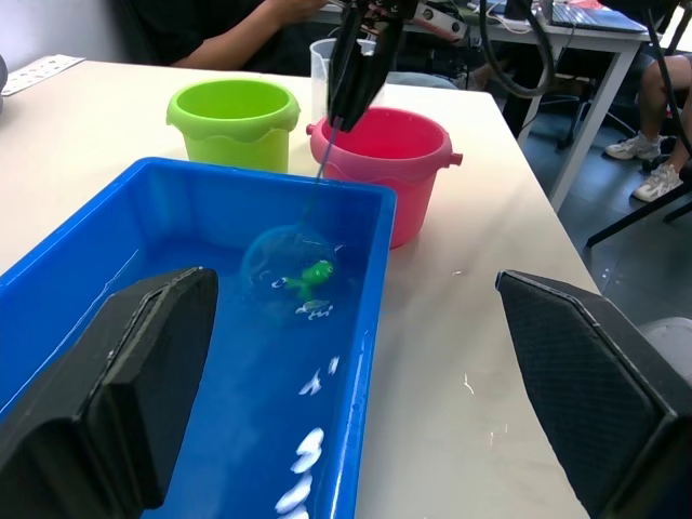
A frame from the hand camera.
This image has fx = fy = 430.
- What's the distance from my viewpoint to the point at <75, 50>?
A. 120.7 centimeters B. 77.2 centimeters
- B. 77.2 centimeters
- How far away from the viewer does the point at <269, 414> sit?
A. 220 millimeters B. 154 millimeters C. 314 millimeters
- A. 220 millimeters
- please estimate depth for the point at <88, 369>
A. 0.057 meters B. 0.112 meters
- A. 0.057 meters
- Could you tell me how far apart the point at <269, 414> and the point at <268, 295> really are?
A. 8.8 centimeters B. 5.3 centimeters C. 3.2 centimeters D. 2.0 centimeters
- A. 8.8 centimeters
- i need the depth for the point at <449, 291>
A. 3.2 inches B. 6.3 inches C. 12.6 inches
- C. 12.6 inches
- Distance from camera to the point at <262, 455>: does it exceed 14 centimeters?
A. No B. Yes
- B. Yes
